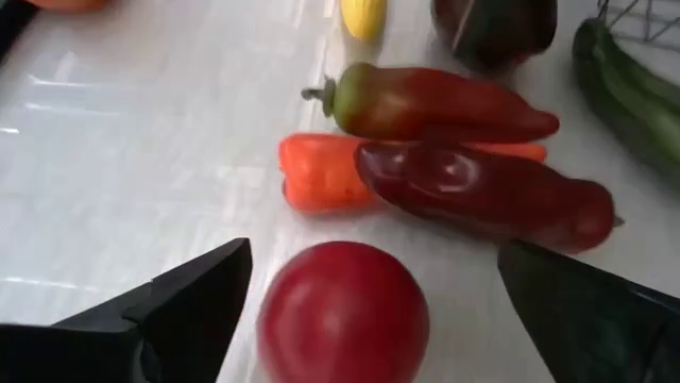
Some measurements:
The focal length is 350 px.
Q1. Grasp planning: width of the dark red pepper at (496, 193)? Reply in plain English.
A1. That'd be about 38 mm.

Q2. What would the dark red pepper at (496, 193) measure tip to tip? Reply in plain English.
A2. 120 mm or so.

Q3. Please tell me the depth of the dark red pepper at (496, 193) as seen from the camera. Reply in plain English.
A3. The depth is 147 mm.

